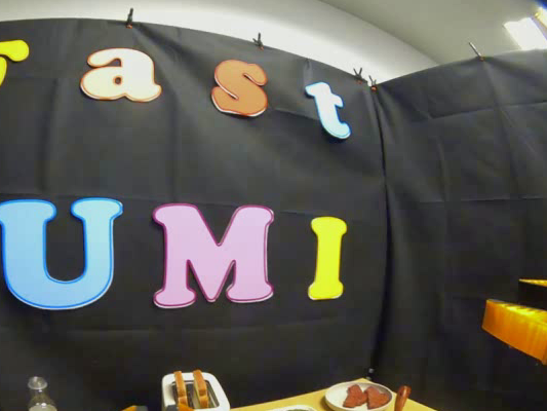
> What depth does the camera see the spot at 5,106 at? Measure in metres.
Somewhere near 0.630 m.
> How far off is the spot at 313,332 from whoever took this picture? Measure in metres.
About 0.962 m.
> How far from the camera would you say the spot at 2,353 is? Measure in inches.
Close to 19.5 in.
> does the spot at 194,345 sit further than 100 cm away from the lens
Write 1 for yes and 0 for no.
0
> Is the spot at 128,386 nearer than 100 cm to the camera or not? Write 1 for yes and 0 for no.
1
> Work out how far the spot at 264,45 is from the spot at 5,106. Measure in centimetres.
About 92.6 cm apart.
